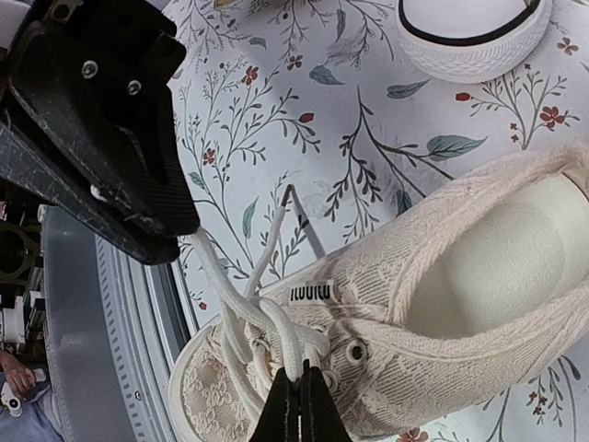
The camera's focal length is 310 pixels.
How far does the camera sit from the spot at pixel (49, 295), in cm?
Looks like 52.3 cm.

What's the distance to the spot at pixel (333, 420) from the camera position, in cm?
Looks like 6.3 cm.

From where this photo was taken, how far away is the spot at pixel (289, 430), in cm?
It's about 6.1 cm away.

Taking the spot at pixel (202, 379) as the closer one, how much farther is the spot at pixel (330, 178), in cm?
by 3.0 cm

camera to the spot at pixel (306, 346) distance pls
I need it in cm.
Close to 9.7 cm.

